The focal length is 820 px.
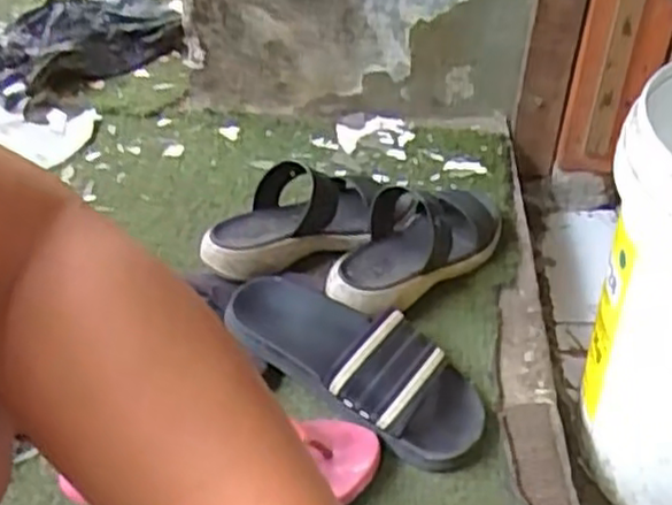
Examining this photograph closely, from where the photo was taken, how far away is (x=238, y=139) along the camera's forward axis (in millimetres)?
1197

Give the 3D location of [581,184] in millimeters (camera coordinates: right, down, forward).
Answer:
(350, -96, 1131)

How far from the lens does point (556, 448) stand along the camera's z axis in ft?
2.245

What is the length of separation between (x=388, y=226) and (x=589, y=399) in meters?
0.292

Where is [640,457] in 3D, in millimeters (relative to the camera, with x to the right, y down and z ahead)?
(272, 183, 695)

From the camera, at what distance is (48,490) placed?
69.6 cm

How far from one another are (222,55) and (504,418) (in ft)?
2.420

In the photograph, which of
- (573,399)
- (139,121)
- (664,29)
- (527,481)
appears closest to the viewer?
(527,481)

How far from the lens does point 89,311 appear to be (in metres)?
0.279

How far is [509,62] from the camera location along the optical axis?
1101 millimetres

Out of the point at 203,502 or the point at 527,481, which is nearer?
the point at 203,502

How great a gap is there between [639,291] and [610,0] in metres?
0.438

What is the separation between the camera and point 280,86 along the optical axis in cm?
119.5

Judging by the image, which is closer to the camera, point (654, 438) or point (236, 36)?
point (654, 438)

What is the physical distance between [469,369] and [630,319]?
17.3 cm

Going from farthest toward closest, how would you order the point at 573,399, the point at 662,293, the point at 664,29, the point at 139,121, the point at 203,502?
the point at 139,121
the point at 664,29
the point at 573,399
the point at 662,293
the point at 203,502

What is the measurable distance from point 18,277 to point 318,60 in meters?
0.966

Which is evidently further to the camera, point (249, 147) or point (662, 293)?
point (249, 147)

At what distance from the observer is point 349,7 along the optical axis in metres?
1.131

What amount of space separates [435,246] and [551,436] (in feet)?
0.791

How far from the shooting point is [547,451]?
686 mm

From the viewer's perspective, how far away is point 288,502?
0.259 m

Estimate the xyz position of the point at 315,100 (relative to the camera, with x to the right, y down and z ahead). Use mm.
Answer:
(-25, -215, 1191)
